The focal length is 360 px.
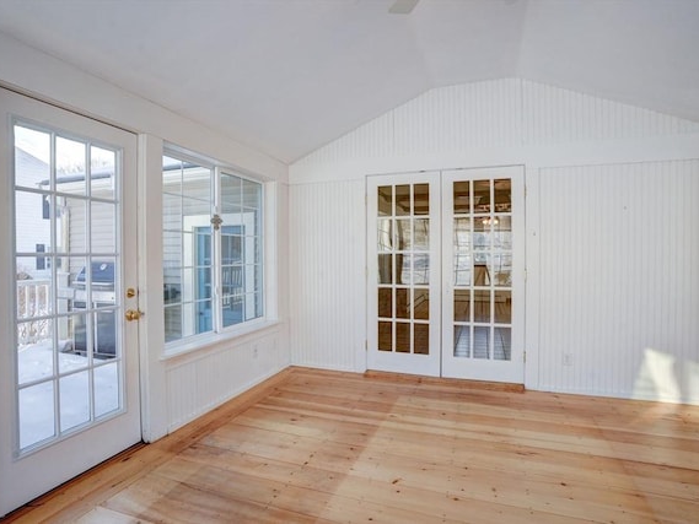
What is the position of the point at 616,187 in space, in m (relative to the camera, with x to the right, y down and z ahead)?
(2.46, -0.69, 3.29)

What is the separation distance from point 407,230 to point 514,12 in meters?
2.07

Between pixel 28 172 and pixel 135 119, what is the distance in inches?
29.6

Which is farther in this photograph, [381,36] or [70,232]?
[381,36]

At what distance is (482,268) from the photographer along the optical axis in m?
3.72

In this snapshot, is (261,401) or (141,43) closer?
(141,43)

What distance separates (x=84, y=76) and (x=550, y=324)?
13.6 ft

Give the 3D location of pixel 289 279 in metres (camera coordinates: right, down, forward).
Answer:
(-0.72, 0.21, 4.42)

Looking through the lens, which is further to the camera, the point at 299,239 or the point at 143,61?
the point at 299,239

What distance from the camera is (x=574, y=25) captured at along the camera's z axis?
2.52 m

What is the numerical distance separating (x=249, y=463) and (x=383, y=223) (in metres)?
2.62

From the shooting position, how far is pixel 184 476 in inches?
87.9

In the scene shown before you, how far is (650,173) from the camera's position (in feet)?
10.5

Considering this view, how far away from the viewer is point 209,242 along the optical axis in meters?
3.35

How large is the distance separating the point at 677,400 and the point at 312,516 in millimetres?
3367

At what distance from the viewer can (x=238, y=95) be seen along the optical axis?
112 inches

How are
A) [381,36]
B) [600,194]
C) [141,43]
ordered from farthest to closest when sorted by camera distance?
[600,194]
[381,36]
[141,43]

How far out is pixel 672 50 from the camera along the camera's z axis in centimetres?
237

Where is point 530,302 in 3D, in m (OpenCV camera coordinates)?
(1.79, 0.40, 3.55)

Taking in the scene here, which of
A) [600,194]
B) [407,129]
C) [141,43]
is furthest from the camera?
[407,129]

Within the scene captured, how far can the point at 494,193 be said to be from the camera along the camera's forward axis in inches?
145

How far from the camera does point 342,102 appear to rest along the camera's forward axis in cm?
351

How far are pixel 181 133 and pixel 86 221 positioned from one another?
1.00 m
